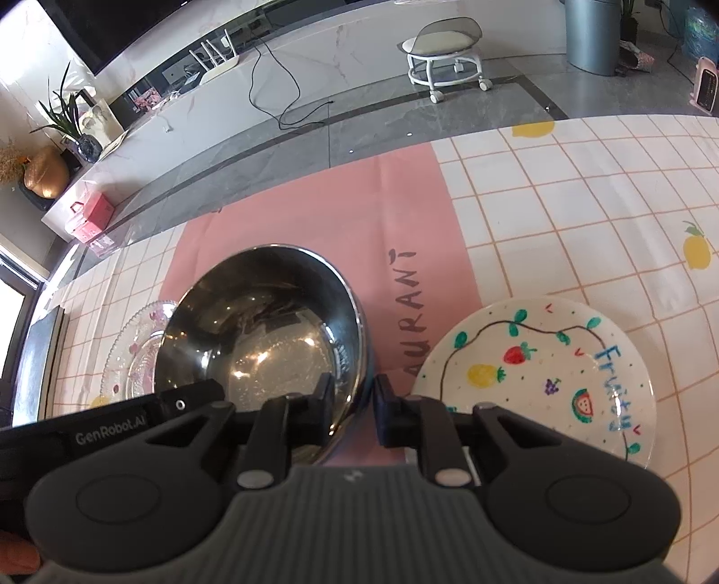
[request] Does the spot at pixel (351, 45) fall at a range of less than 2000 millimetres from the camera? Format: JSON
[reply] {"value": true}
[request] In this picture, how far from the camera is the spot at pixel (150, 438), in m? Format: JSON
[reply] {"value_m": 0.065}
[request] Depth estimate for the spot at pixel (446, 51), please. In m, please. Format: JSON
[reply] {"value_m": 0.868}
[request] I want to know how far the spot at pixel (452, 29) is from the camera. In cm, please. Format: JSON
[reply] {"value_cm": 82.2}
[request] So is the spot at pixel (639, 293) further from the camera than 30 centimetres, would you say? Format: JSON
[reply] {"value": false}
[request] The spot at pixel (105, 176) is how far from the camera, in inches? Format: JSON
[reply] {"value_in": 54.5}
